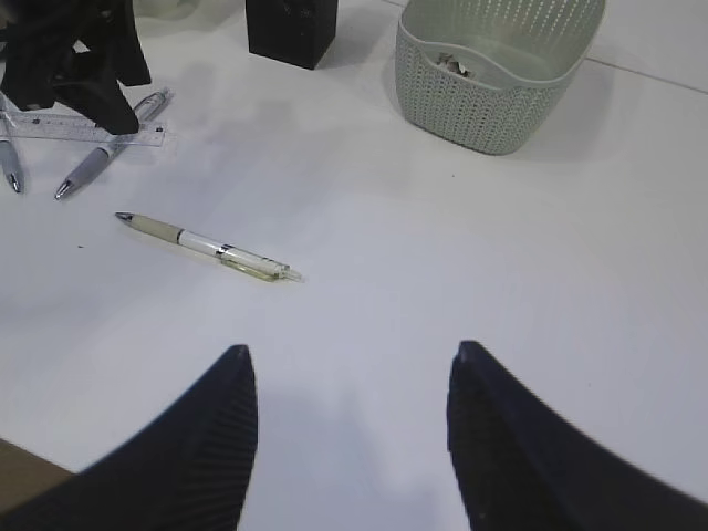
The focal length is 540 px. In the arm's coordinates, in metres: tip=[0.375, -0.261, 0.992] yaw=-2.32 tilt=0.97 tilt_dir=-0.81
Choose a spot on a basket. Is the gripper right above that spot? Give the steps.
Basket: at (485, 66)
Spot straight below the gripper: (311, 491)
Offset right in the picture: about 0.128 m
Offset up in the picture: about 0.300 m
Picture right, in the arm's axes = (cos(yaw), sin(yaw)) = (cos(-2.32), sin(-2.32)) = (-0.681, -0.732)
Picture up, in the arm's axes = (-sin(yaw), cos(yaw)) = (0.732, -0.681)
Move = offset right * picture right + offset up * picture up = 0.128 * (-0.681, -0.732) + 0.300 * (0.732, -0.681) = (0.132, -0.298) m
Goal = tip + move = (0.375, -0.261) + (0.132, -0.298) = (0.507, -0.559) m
Distance to move = sqrt(0.132^2 + (-0.298)^2) = 0.326 m
Lined up (within 0.02 m)? 0.326 >= 0.02, so no
